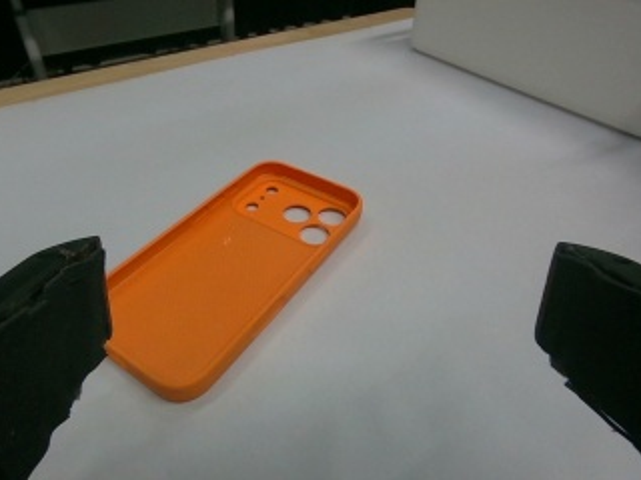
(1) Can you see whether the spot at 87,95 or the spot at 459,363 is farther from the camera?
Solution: the spot at 87,95
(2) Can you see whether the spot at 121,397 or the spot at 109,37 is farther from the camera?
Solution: the spot at 109,37
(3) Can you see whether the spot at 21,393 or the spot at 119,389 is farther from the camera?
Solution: the spot at 119,389
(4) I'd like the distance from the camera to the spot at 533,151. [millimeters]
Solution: 341 mm
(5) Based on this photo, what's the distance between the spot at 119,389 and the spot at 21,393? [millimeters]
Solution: 120 mm
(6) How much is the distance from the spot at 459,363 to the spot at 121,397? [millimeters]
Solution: 141 mm
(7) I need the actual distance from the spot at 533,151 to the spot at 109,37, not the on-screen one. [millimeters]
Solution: 1659 mm
